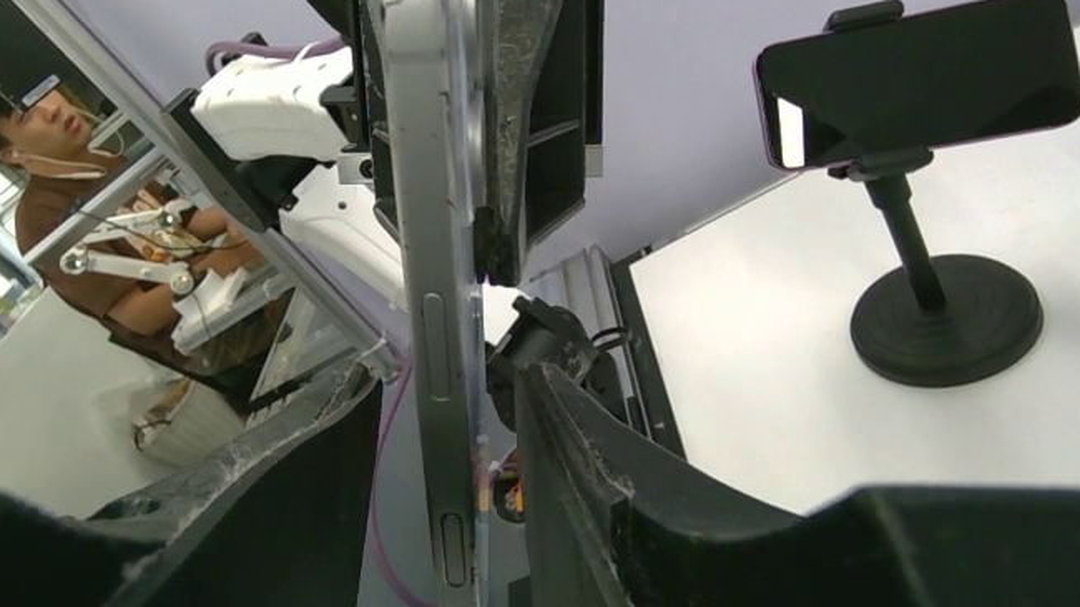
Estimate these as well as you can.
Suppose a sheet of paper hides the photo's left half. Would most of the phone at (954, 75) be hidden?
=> no
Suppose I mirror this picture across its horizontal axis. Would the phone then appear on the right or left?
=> right
